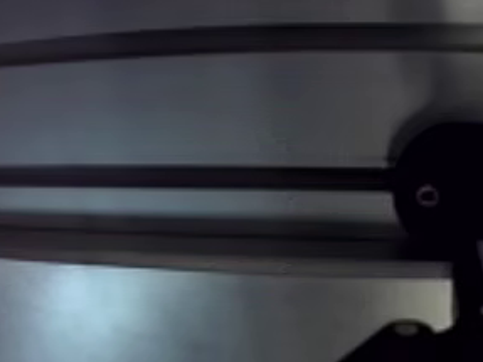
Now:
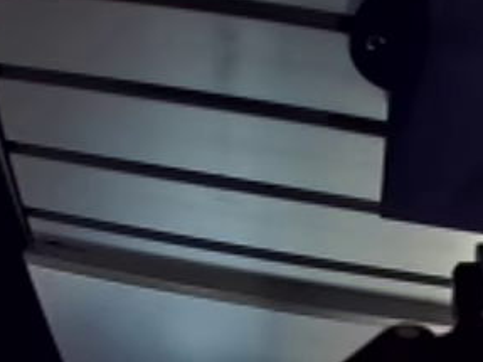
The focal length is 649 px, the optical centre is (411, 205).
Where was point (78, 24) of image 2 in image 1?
out of view
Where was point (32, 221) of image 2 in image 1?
out of view
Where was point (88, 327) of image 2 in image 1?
out of view
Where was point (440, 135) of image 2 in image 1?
out of view
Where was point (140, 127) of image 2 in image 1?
out of view
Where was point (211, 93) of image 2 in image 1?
out of view
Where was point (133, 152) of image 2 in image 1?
out of view
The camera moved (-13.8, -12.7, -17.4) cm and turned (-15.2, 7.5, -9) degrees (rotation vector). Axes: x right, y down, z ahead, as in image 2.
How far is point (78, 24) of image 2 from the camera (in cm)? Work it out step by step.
Match in image 1: out of view, so can't triangulate
Depth ≈ 25.0 cm
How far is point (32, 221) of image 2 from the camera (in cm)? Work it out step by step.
Match in image 1: out of view, so can't triangulate
Depth ≈ 33.9 cm
